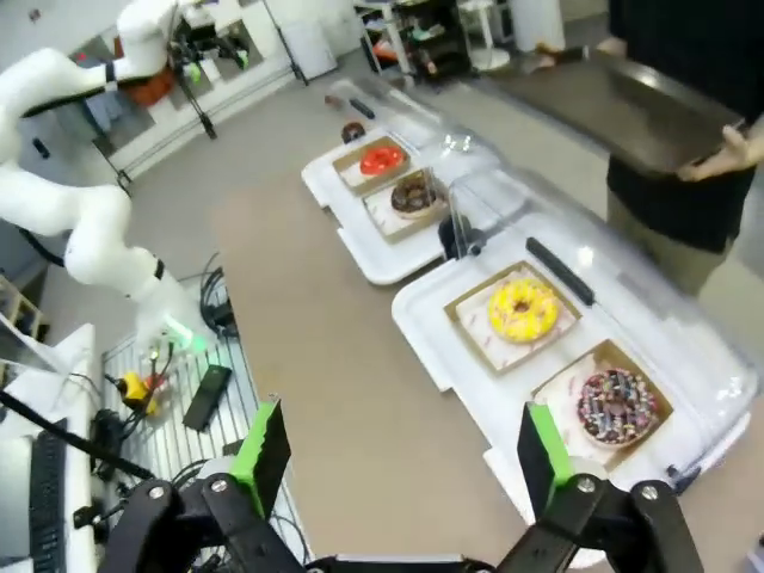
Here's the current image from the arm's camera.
The true width of the donut at (523, 310) is 0.09 m.
